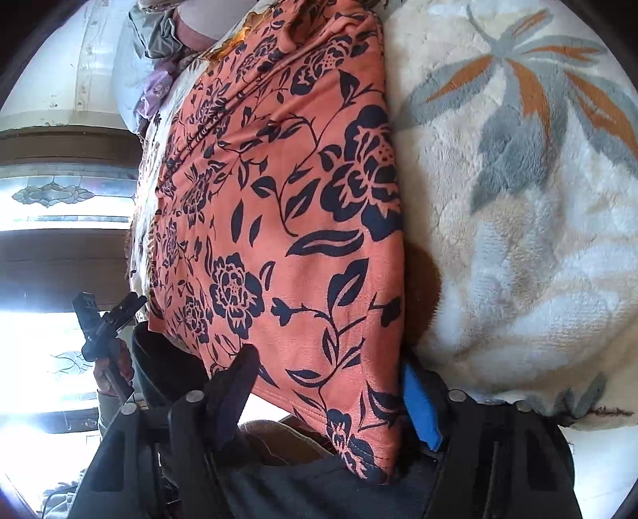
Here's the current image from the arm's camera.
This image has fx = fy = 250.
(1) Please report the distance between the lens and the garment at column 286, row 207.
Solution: 148 mm
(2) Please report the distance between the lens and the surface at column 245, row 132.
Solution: 177 mm
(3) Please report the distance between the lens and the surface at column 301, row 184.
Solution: 141 mm
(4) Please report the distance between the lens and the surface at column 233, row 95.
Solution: 206 mm
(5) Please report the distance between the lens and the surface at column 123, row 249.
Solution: 926 mm
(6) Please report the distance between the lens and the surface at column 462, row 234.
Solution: 88 mm
